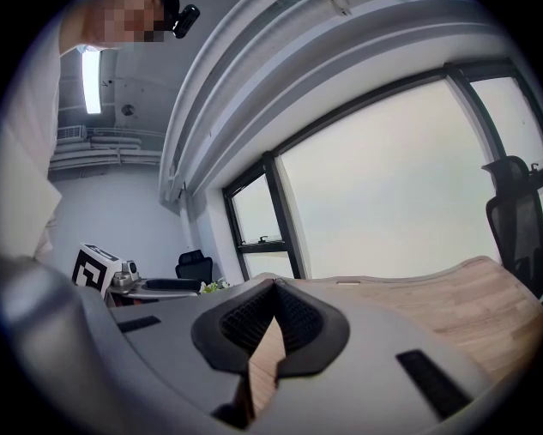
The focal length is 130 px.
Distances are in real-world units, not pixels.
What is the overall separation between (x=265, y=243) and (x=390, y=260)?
114.3 cm

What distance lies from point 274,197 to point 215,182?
32.67 inches

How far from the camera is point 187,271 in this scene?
1479 mm

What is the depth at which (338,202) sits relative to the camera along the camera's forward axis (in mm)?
876

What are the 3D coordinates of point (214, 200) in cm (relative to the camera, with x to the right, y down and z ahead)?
(-77.9, -23.1, 167.1)

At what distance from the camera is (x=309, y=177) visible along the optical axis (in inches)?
39.46

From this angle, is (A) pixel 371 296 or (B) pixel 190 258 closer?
(A) pixel 371 296

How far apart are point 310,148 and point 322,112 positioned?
0.285 m

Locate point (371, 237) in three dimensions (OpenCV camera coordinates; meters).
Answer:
(0.676, 0.137, 0.749)

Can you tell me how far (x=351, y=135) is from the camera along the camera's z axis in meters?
0.723

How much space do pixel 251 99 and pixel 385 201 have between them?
3.794ft

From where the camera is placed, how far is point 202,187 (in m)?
1.668

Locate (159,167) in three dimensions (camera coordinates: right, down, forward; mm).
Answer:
(-2164, -945, 1956)

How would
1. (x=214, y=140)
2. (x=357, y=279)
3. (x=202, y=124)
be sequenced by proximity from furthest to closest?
(x=214, y=140), (x=202, y=124), (x=357, y=279)

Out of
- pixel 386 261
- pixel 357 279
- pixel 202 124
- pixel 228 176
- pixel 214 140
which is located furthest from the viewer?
pixel 228 176

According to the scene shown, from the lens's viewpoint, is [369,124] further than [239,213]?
No

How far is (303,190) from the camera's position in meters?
1.059

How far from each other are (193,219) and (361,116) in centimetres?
252.0

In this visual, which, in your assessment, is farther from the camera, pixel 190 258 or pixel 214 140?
pixel 190 258

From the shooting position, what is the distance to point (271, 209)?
4.303 feet

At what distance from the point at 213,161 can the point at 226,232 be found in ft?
2.996

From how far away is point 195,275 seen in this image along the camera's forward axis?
1482 mm

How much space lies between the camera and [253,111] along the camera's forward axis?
0.835m
